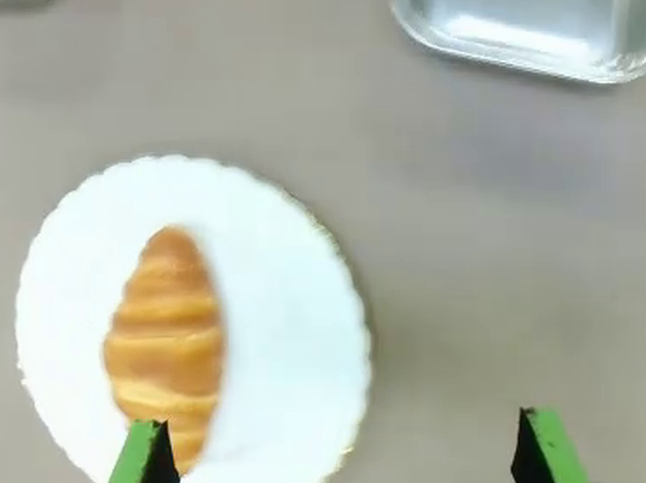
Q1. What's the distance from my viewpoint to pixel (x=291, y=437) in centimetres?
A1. 34.3

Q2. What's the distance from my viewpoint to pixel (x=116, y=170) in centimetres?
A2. 34.7

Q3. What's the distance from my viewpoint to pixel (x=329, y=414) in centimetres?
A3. 33.6

